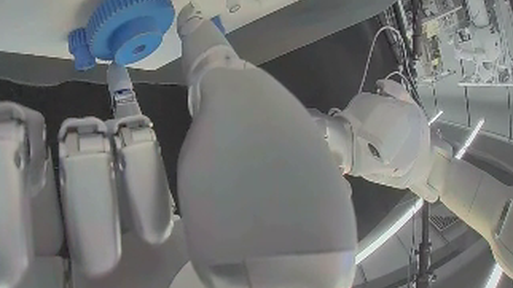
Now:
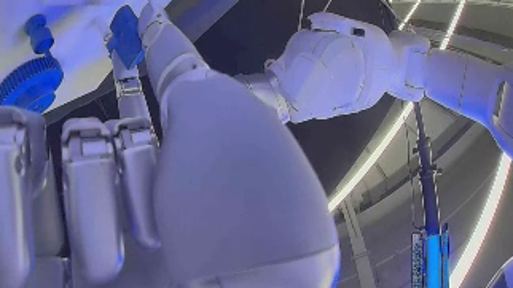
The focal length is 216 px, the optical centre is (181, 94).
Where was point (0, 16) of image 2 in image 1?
out of view
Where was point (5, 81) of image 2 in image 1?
out of view
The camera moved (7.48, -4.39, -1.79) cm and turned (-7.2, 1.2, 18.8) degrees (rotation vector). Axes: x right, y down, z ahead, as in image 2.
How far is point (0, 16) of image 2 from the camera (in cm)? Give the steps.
In image 1: out of view, so can't triangulate
Depth ≈ 8.5 cm
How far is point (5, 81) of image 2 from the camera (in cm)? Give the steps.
In image 1: out of view, so can't triangulate
Depth ≈ 12.6 cm
